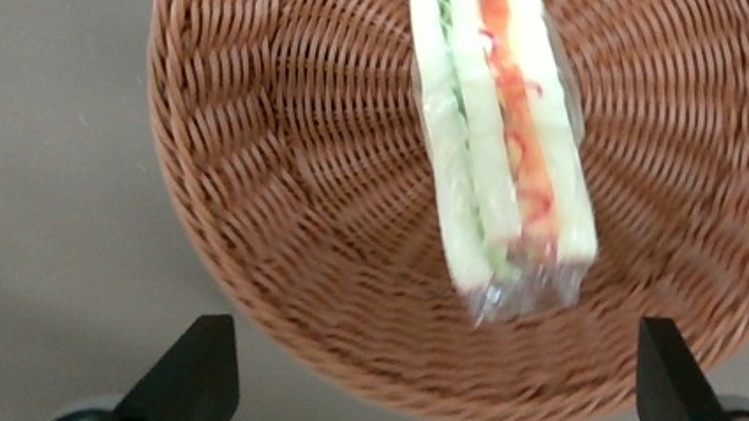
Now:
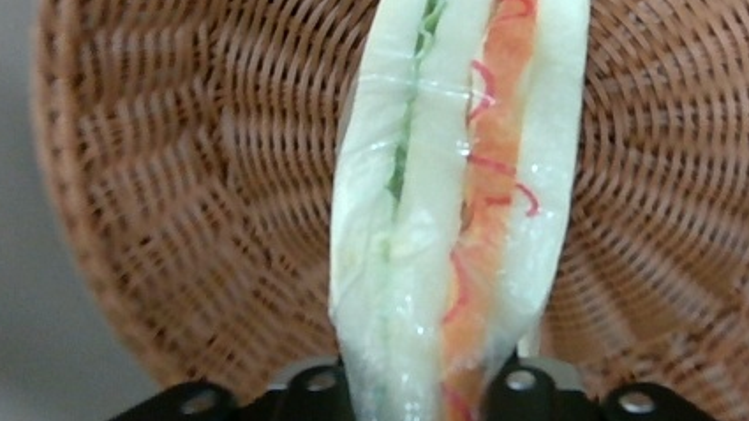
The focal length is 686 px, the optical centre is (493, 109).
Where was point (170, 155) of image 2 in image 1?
[268, 195]
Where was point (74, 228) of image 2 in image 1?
[218, 260]
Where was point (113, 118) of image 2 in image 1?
[222, 173]
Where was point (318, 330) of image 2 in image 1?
[416, 300]
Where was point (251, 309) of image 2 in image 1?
[363, 296]
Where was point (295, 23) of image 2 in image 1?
[329, 65]
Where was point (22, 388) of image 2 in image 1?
out of view
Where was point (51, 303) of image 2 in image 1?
hidden
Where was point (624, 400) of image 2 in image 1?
on the gripper
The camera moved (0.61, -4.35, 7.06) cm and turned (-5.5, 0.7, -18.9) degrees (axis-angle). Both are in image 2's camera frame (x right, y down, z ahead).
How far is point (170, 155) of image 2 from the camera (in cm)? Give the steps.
Same point in image 1: (268, 195)
Lens distortion: small
With the camera's turn undone = (268, 195) rotated by (5.5, -0.7, 18.9) degrees = (254, 51)
Disparity in y = 51 - 155 = -104 px
Pixels from centre = 51 - 109 = -58 px
Depth = (focal length · move down - pixels from centre · move ahead) / disparity = (686 · (-4.35) - (-58) · 7.06) / (-104) = (-2984.1 - (-409.48)) / (-104) = -2574.62 / (-104) = 24.8 cm
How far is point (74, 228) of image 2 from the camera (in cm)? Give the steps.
Same point in image 1: (218, 260)
Lens distortion: small
With the camera's turn undone = (218, 260) rotated by (5.5, -0.7, 18.9) degrees = (188, 97)
Disparity in y = 97 - 228 = -131 px
Pixels from centre = 97 - 109 = -12 px
Depth = (focal length · move down - pixels from centre · move ahead) / disparity = (686 · (-4.35) - (-12) · 7.06) / (-131) = (-2984.1 - (-84.72)) / (-131) = -2899.38 / (-131) = 22.1 cm
